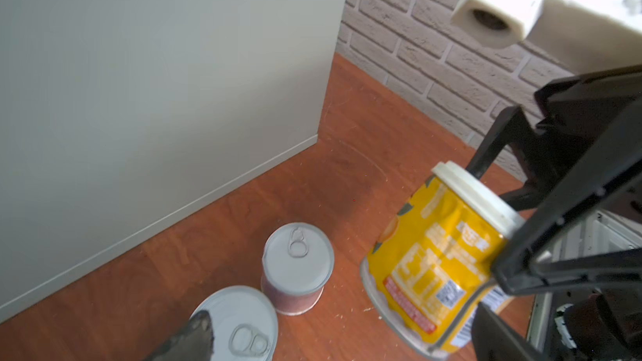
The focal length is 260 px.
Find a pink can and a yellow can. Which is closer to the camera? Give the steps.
Pink can: at (299, 255), depth: about 28.1 cm
Yellow can: at (427, 263), depth: about 12.0 cm
Depths: 12.0 < 28.1
Closer to the camera: yellow can
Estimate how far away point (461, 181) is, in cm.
12.0
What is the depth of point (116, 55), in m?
0.187
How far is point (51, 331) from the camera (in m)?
0.242
